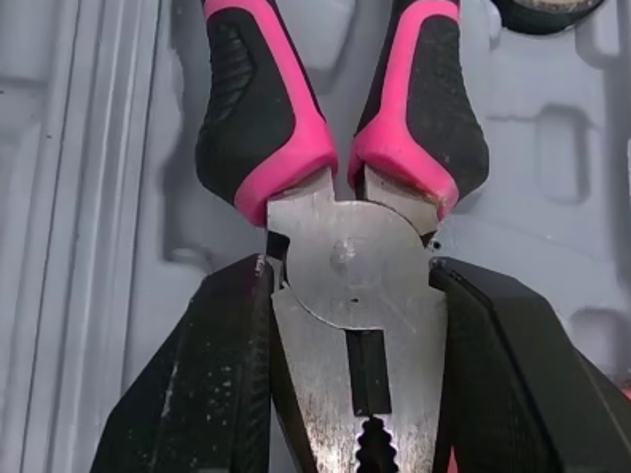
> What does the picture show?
A pair of pliers with pink and black handles sits between two black gripper fingers, above a grey molded plastic surface.
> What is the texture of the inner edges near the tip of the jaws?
serrated, with small teeth
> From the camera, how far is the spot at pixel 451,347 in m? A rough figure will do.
approx. 0.09 metres
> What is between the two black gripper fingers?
the metal head of the pliers
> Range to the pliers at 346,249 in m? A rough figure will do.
approx. 0.09 metres
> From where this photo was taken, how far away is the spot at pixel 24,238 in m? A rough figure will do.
approx. 0.11 metres
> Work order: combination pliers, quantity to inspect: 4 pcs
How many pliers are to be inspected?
4 pcs
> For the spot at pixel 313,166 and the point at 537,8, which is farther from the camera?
the point at 537,8
